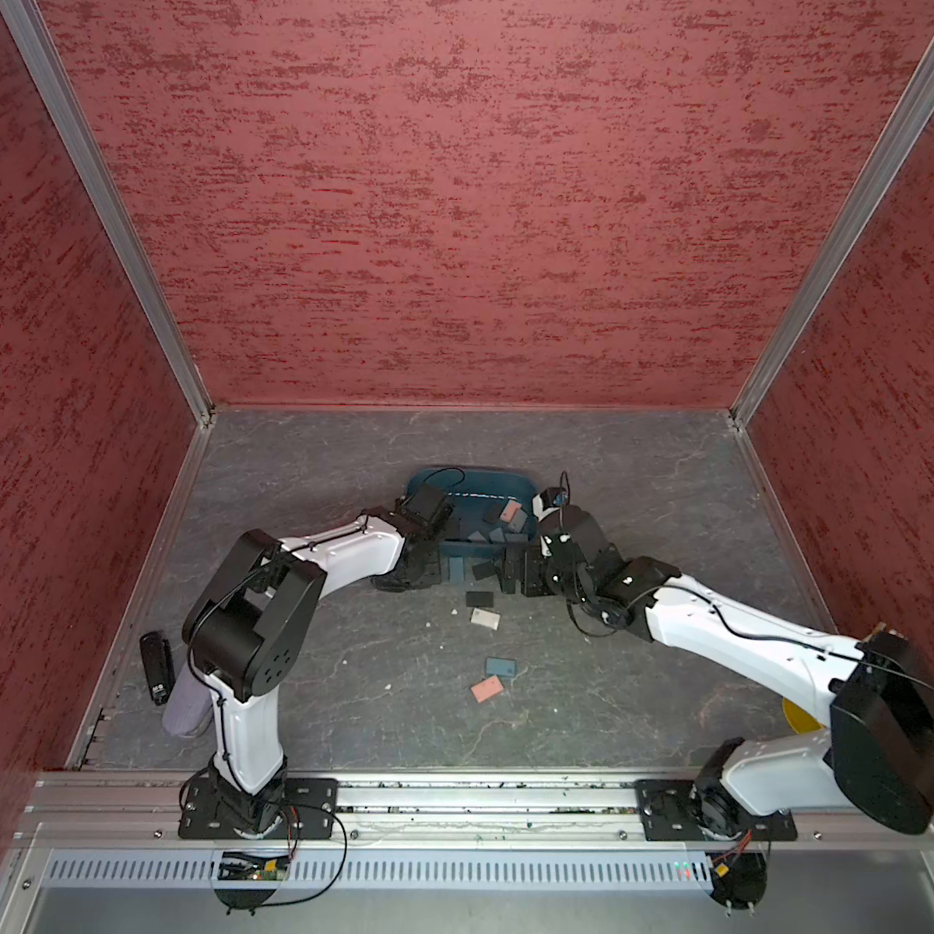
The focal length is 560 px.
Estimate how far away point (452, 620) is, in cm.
93.1
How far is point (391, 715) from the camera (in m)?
0.84
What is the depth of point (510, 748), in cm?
80.9
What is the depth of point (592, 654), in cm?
89.9
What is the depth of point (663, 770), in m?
0.81
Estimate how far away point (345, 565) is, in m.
0.59
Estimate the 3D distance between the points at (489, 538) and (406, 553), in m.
0.33
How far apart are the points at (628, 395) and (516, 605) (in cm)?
55.7
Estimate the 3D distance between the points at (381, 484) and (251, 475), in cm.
26.1
